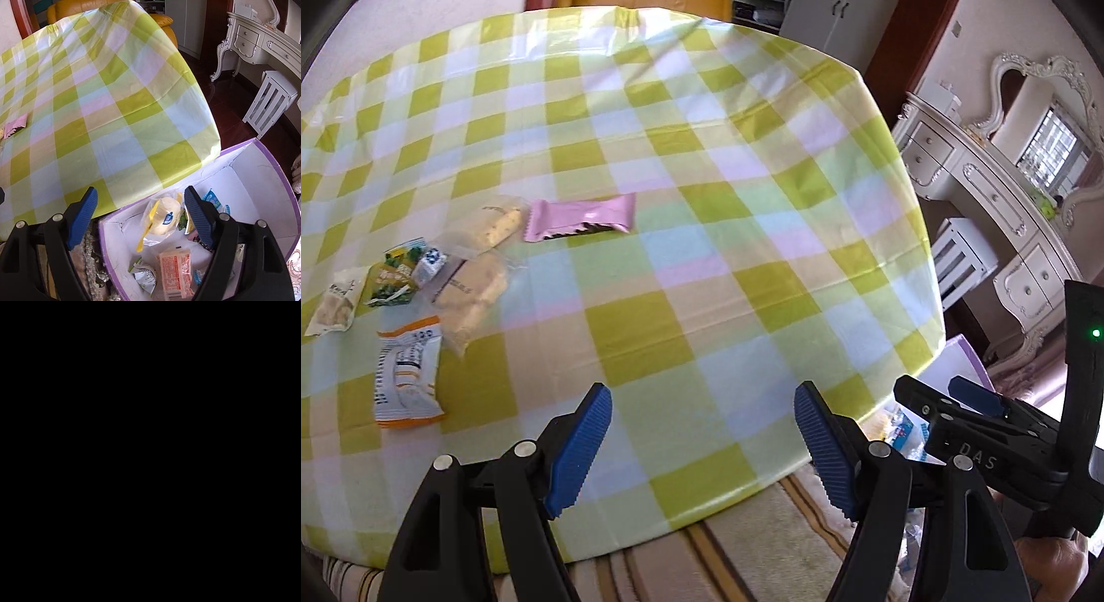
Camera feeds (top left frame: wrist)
**For the spot at column 36, row 60 and the red-printed pack at column 175, row 269, which is farther from the camera?**
the spot at column 36, row 60

**Estimate depth: the spot at column 44, row 145.**
7.1 inches

**For this image, determine the depth of the spot at column 88, row 158.**
6.6 inches

**Taking depth into account, what's the distance between the red-printed pack at column 175, row 269 and the spot at column 208, row 206?**
6.6 inches

**Report the point-to-point distance between the spot at column 88, row 158 and the spot at column 44, row 145.**
3.6 inches

**What's the range from the camera to the spot at column 154, row 195?**
7.2 inches

**Compute the depth difference, the spot at column 195, row 244 minus the spot at column 208, row 206.**
5.1 inches

